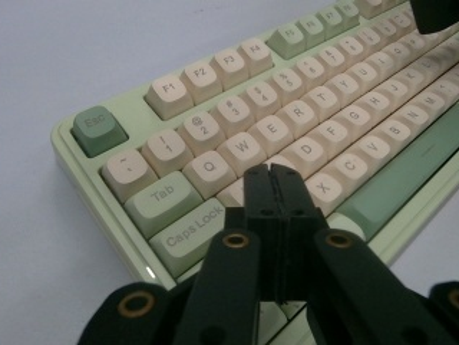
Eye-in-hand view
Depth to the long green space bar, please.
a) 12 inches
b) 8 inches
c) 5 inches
c
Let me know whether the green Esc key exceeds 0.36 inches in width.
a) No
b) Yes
b
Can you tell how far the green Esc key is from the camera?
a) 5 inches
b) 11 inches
a
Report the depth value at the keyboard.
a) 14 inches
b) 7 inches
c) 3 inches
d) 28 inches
b
